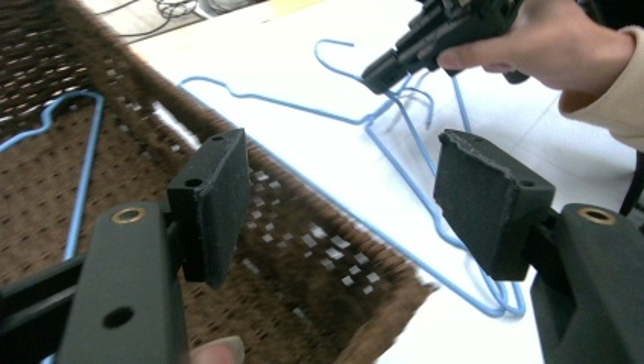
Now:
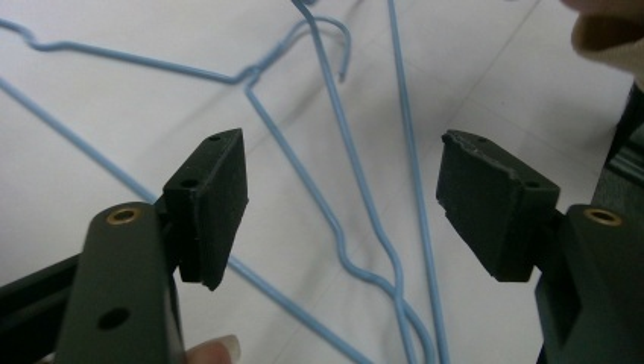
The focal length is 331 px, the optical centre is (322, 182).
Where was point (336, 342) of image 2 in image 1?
[440, 278]
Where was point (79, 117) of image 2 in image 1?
[265, 136]
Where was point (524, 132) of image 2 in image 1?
[560, 170]
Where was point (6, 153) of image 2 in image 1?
hidden
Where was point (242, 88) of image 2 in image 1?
[363, 128]
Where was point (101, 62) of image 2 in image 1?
[273, 106]
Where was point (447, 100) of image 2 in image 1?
[502, 145]
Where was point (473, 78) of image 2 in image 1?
[520, 133]
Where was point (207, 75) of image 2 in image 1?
[340, 118]
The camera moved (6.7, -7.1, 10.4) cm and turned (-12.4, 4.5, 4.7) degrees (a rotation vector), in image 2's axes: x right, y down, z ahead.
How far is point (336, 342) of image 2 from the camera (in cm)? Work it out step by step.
Same point in image 1: (440, 278)
Lens distortion: small
Without the rotation = (440, 278) rotated by (12.4, -4.5, -4.7) degrees = (412, 194)
Parallax in y = 194 - 342 = -148 px
Pixels from centre = 194 - 182 = 12 px
Depth = (focal length × move down - pixels from centre × move ahead) / parallax = (331 × (-7.1) - 12 × 10.4) / (-148) = (-2350.1 - 124.8) / (-148) = -2474.9 / (-148) = 16.7 cm
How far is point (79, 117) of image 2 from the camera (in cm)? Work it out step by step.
Same point in image 1: (265, 136)
Lens distortion: small
Without the rotation = (265, 136) rotated by (12.4, -4.5, -4.7) degrees = (227, 64)
Parallax in x = 227 - 79 = 148 px
Pixels from centre = 227 - 322 = -95 px
Depth = (focal length × move right - pixels from centre × move ahead) / parallax = (331 × 6.7 - (-95) × 10.4) / 148 = (2217.7 - (-988)) / 148 = 3205.7 / 148 = 21.7 cm
